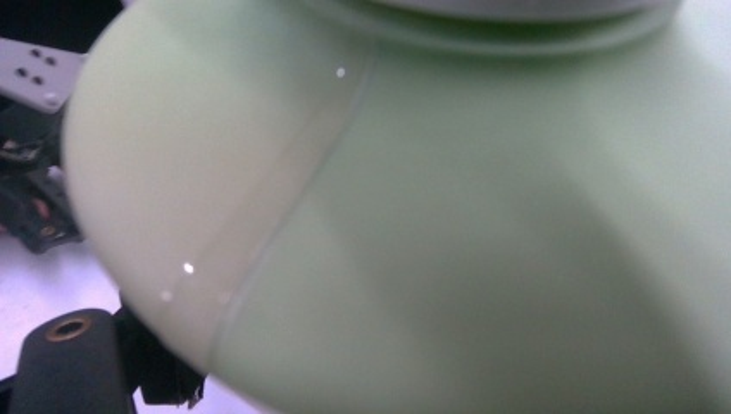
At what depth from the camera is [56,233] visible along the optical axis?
23.6 centimetres

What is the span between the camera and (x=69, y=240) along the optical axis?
0.245 m

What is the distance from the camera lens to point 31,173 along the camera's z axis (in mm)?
234

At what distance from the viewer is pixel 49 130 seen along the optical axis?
9.46 inches

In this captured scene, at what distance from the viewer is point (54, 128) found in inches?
9.49

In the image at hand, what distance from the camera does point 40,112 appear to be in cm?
23.7

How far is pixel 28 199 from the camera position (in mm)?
229

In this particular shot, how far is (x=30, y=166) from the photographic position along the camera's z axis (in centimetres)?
23.4
